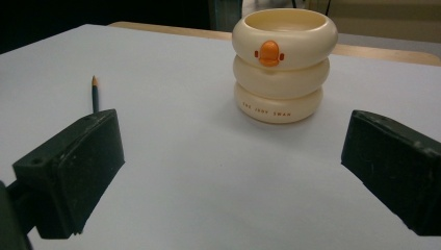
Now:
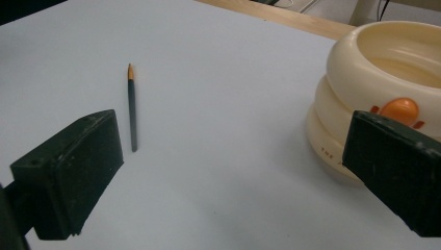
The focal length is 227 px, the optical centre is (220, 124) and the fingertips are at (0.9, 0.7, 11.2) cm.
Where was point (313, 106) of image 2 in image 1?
[236, 82]
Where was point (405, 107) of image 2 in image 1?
[272, 46]
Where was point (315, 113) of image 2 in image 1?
[237, 82]
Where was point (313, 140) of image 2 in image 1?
[238, 101]
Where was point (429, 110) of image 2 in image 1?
[285, 46]
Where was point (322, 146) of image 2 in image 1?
[243, 101]
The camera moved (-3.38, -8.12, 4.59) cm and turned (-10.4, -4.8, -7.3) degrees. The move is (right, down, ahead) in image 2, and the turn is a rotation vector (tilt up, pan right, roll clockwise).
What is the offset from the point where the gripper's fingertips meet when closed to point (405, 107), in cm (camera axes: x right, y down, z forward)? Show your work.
Same point in image 1: (272, 46)
Lens distortion: small
With the camera's turn undone = (272, 46) rotated by (10.4, 4.8, 7.3) degrees = (311, 3)
Shift in y = 3 − 107 = -104 px
Pixels from centre = 3 − 124 = -121 px
Depth = (focal length × move down − pixels from centre × move ahead) ÷ shift = (227 × (-8.12) − (-121) × 4.59) ÷ (-104) = (-1843.24 − (-555.39)) ÷ (-104) = -1287.85 ÷ (-104) = 12.4 cm
Right of the camera = (x − centre x) × depth ÷ focal length = (405 − 220) × 12.4 ÷ 227 = 10.1 cm
Down from the camera = (y − centre y) × depth ÷ focal length = (107 − 124) × 12.4 ÷ 227 = -0.9 cm
From the fingertips = (right, down, depth) − fingertips = (10.1, -0.9, 12.4) − (0.9, 0.7, 11.2) = (9.2, -1.6, 1.2) cm
Between the fingers? no
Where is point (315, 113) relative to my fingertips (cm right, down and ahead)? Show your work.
Same point in image 1: (237, 82)
Lens distortion: small
With the camera's turn undone = (237, 82) rotated by (10.4, 4.8, 7.3) degrees = (266, 41)
Shift in y = 41 − 113 = -72 px
Pixels from centre = 41 − 124 = -83 px
Depth = (focal length × move down − pixels from centre × move ahead) ÷ shift = (227 × (-8.12) − (-83) × 4.59) ÷ (-72) = (-1843.24 − (-380.97)) ÷ (-72) = -1462.27 ÷ (-72) = 20.3 cm
Right of the camera ≈ 8.6 cm
Down from the camera ≈ -1.1 cm
From the fingertips = (right, down, depth) − fingertips = (8.6, -1.1, 20.3) − (0.9, 0.7, 11.2) = (7.7, -1.8, 9.1) cm
Between the fingers? no
